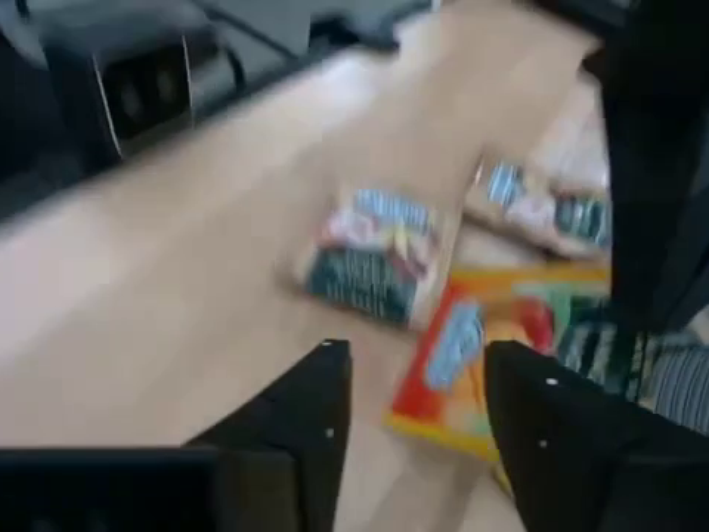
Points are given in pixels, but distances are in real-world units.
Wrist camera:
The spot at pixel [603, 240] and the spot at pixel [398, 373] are 13.9 cm apart.
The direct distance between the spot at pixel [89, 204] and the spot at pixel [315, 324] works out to 10.1 cm.
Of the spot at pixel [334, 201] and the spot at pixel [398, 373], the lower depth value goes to the spot at pixel [398, 373].
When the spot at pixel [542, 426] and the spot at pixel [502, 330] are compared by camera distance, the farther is the spot at pixel [502, 330].
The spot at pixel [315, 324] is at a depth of 17.6 cm.
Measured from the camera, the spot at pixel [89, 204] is 19.0 cm away.
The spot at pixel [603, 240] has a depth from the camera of 23.7 cm.
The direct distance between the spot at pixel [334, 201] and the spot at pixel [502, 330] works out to 9.3 cm.
